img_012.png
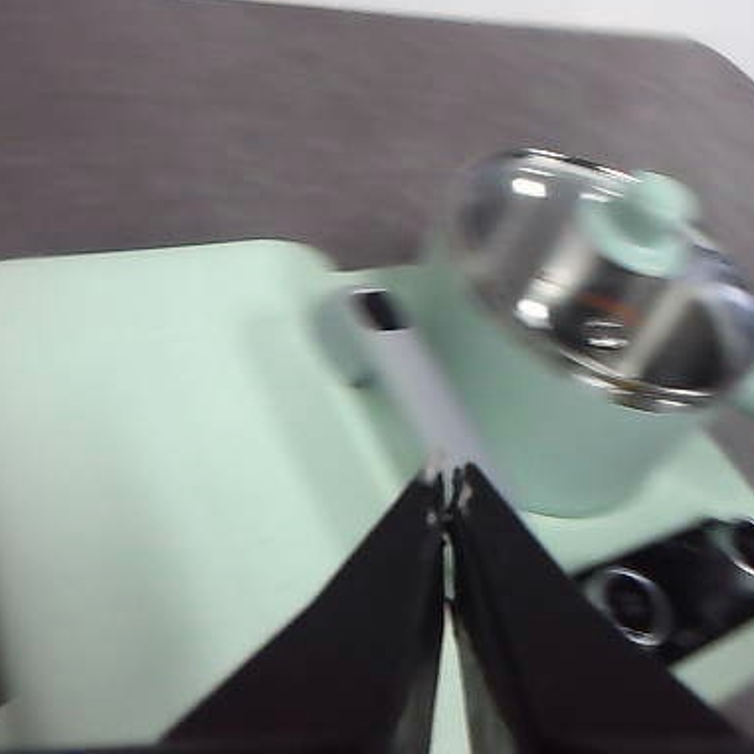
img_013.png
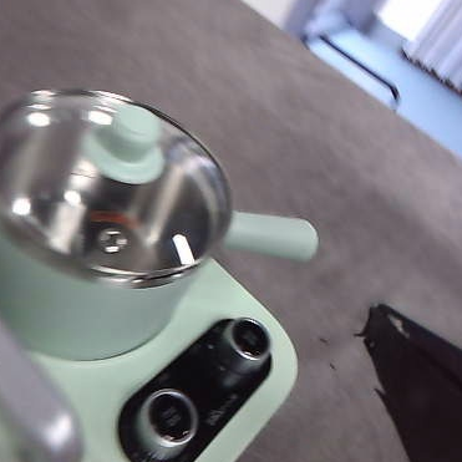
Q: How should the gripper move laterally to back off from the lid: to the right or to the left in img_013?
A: right
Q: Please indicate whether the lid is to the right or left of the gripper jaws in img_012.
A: right
